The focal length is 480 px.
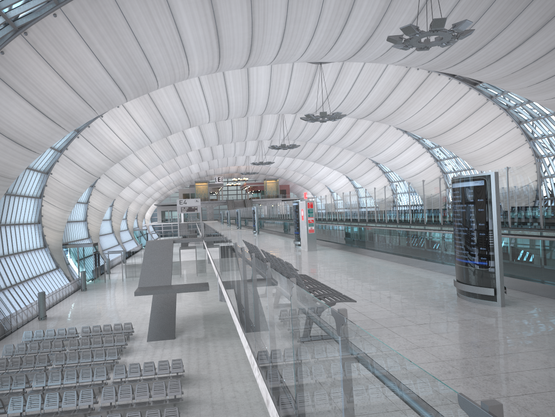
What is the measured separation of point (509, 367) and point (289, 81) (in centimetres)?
4174

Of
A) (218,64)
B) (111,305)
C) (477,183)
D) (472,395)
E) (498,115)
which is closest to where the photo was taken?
(472,395)

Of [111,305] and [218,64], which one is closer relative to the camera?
[218,64]

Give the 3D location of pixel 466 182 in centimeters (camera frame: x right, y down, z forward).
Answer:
(279, -39, 708)

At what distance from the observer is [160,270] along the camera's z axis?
2657 cm

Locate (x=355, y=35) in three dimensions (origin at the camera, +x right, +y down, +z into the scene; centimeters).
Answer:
(480, -1068, 2965)

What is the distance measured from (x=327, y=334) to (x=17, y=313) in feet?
109

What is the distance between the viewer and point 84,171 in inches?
1728

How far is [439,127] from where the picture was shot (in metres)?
50.6

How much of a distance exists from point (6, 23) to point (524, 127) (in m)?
45.0

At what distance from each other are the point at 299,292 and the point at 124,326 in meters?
25.3

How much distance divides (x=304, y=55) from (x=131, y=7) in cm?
1259

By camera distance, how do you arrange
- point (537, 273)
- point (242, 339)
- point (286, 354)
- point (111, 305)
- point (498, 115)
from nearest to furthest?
point (286, 354)
point (242, 339)
point (537, 273)
point (111, 305)
point (498, 115)

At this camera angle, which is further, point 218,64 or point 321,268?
point 218,64

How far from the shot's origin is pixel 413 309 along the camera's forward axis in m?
6.79

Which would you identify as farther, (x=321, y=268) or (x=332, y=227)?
(x=332, y=227)

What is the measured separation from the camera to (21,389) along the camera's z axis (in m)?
18.8

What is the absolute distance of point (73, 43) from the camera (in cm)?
2353

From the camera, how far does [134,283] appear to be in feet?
158

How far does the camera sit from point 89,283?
49388 millimetres

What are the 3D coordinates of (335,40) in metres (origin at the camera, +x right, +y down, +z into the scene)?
(3.65, -10.52, 30.13)

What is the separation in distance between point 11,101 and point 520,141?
45.5 m

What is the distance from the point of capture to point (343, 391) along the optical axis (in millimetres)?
1886
